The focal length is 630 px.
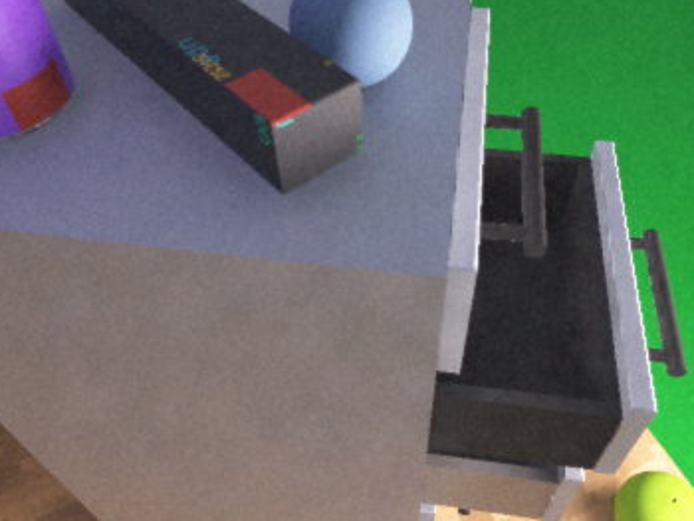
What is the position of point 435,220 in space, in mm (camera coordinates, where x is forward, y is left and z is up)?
(245, -35, 16)

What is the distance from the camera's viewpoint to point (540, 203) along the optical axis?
12.30 inches

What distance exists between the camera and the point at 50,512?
662mm

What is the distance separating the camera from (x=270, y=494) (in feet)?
1.438

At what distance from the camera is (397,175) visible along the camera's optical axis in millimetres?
262

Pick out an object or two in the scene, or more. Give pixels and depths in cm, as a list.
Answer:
- ball (353,16): 25.9 cm
- box (213,54): 25.9 cm

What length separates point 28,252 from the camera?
0.261 m

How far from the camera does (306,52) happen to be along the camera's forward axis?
25.8 cm

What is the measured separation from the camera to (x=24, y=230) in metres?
0.251

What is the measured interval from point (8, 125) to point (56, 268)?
0.223ft

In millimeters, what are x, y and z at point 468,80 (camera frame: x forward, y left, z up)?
(323, -64, 94)

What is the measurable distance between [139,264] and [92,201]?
34mm

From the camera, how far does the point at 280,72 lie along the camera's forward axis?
0.819ft
